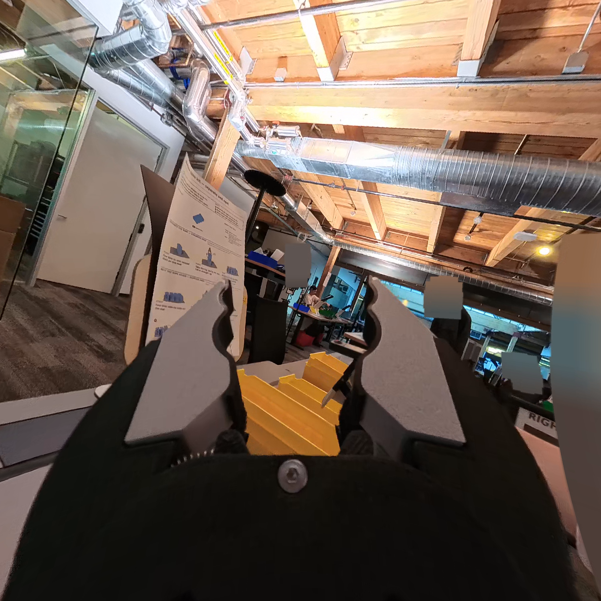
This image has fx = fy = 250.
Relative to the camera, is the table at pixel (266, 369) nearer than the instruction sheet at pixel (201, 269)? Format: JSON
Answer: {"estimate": false}
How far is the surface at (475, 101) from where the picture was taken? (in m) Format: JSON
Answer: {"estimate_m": 1.979}
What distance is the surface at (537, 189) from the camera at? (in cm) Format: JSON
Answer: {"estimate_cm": 212.0}
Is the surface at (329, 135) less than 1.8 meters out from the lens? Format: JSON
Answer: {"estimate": false}
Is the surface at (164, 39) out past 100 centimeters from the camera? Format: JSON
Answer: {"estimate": true}
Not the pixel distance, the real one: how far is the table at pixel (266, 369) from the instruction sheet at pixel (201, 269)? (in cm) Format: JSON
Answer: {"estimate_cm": 65.0}
